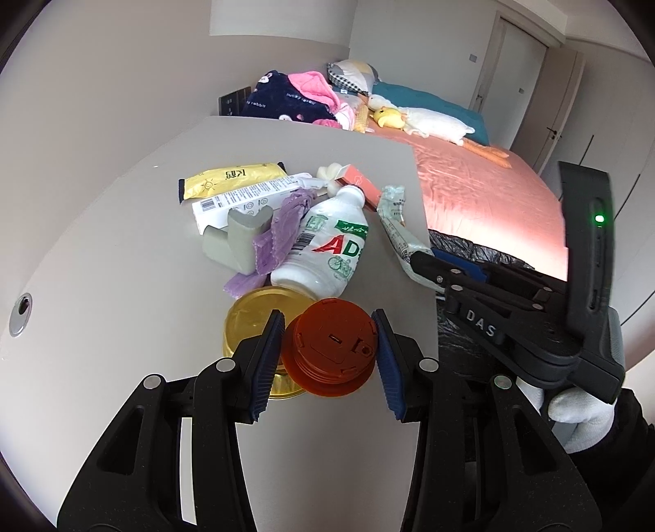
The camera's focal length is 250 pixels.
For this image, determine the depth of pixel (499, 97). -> approx. 274.1 centimeters
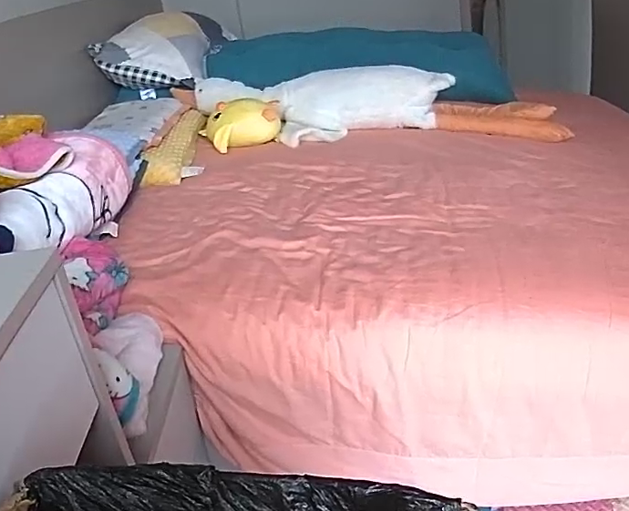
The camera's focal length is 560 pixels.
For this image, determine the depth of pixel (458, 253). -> approx. 98.9 centimeters
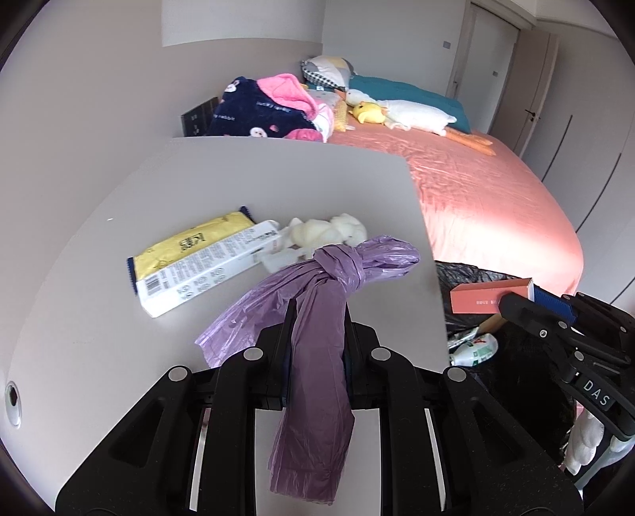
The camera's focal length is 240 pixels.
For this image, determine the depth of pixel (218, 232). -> approx. 22.1 centimeters
